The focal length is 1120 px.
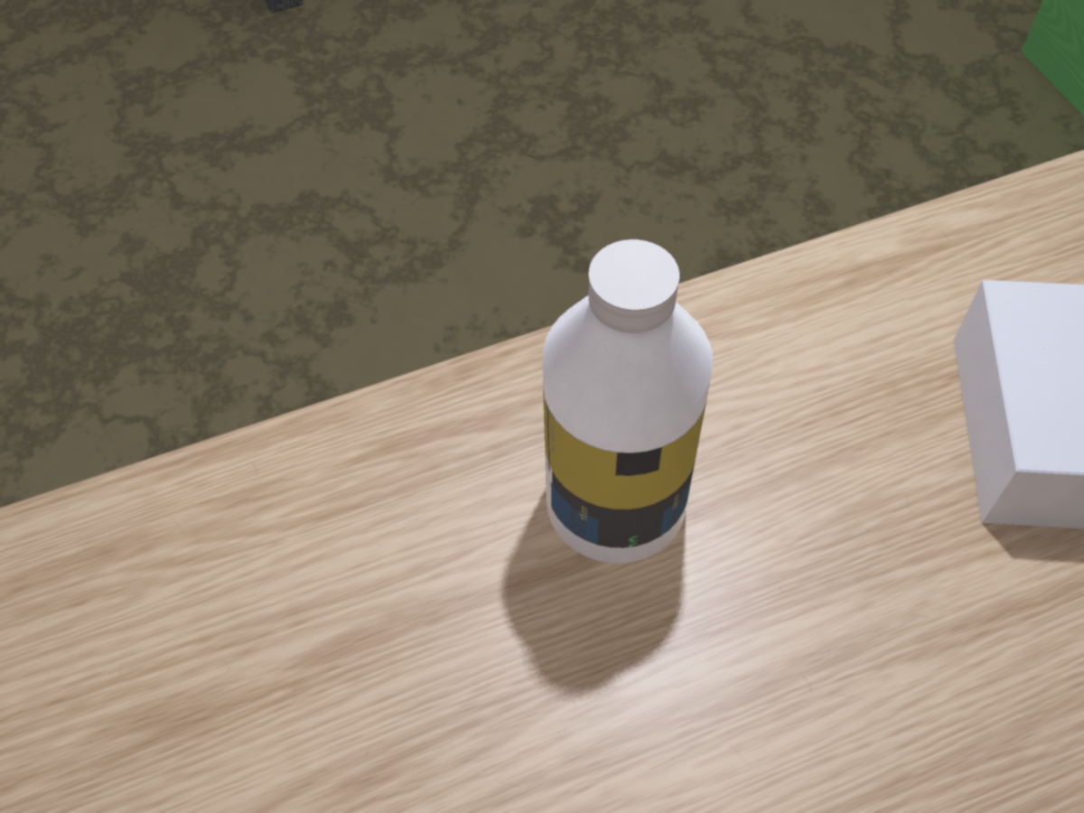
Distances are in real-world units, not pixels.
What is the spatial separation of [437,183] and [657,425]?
1419mm

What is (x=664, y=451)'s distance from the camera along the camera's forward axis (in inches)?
16.31

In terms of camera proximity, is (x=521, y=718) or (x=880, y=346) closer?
(x=521, y=718)

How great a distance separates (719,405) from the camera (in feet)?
1.745

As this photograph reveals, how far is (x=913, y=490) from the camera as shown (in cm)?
50.5

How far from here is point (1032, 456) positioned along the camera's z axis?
45.9cm

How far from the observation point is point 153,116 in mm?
1850

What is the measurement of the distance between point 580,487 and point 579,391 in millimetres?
58

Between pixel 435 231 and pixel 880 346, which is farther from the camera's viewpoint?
pixel 435 231

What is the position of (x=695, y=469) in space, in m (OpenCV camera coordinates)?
(0.070, 0.029, 0.513)

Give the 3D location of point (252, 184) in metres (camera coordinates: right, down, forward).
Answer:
(-0.454, -0.348, 1.761)

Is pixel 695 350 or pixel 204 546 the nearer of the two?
pixel 695 350

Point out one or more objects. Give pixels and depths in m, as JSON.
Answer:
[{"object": "bottle", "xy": [623, 406], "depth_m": 0.393}]

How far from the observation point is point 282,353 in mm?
1580

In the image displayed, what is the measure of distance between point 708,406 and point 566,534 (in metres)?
0.099

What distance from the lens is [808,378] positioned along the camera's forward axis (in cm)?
53.9

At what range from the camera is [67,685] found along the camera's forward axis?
0.462 metres

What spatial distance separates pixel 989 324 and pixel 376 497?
28.5 cm
